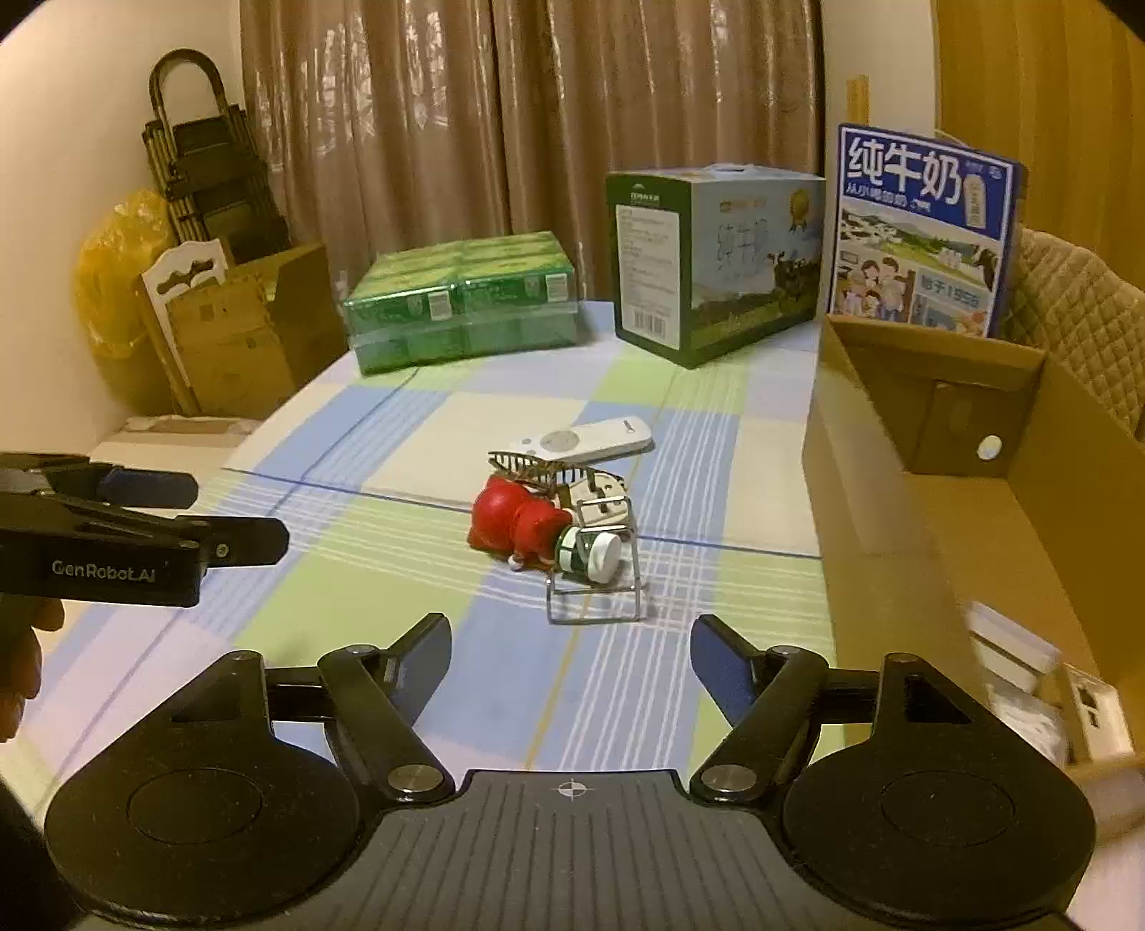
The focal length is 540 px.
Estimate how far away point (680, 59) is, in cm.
104.3
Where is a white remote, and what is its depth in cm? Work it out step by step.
Position in the image: (626, 435)
Edge pixels: (525, 454), (650, 431)
Size in pixels = √((650 - 525)² + (454 - 431)²) = 127 px
Actual size ≈ 10.4 cm
Depth = focal length × actual size / size in pixels = 540 × 10.4 / 127 = 44.2 cm
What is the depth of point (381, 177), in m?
1.411
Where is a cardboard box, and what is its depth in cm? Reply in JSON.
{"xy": [1015, 518], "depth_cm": 32.9}
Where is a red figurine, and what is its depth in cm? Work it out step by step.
Position in the image: (522, 525)
Edge pixels: (502, 553), (533, 494)
Size in pixels = √((533 - 502)² + (553 - 494)²) = 67 px
Actual size ≈ 4.4 cm
Depth = focal length × actual size / size in pixels = 540 × 4.4 / 67 = 35.5 cm
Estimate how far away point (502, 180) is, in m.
1.353
